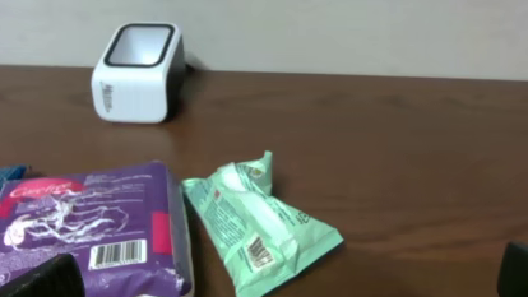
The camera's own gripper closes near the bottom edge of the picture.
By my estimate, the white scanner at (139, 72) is 18.2in from the camera.
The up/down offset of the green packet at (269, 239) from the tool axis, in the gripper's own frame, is 4.4in down.
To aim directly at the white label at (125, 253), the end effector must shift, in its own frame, down.
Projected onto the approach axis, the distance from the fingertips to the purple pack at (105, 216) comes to 5.9in.
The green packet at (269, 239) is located 7.7in from the end effector's fingertips.
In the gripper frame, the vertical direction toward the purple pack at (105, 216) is down.
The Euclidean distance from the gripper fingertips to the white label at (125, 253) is 7.0in.
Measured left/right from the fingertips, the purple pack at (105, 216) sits 4.5in to the left.
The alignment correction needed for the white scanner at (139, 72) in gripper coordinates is 6.4in to the left and 2.2in down.
